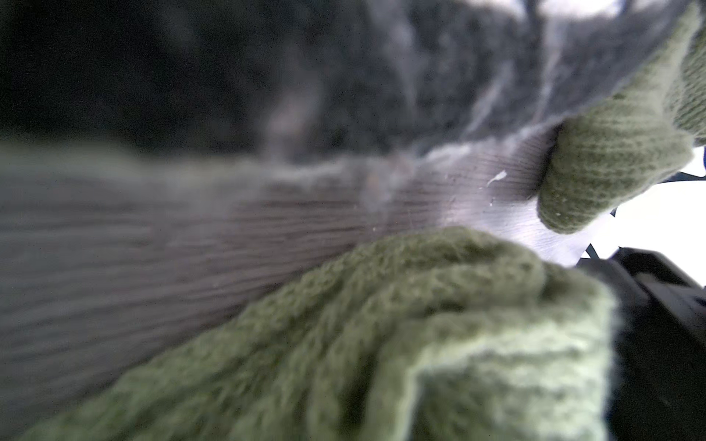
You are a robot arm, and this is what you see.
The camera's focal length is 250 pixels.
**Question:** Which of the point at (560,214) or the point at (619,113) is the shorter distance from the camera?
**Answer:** The point at (619,113)

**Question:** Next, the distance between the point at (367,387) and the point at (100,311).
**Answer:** 5.3 centimetres

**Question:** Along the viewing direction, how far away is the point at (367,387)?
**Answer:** 5.9 centimetres

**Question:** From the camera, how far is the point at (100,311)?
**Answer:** 3.9 centimetres

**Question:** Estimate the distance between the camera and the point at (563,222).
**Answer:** 13.9 centimetres

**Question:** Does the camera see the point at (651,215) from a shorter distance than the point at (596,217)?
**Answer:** No

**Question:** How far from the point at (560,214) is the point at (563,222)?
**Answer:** 0.6 centimetres

